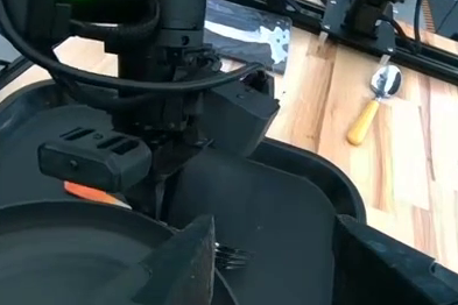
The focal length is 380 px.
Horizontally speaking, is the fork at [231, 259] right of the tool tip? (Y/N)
N
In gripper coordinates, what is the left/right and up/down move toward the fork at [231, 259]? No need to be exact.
left 0.02 metres / down 0.13 metres
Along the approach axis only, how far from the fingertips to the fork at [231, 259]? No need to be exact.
0.17 metres
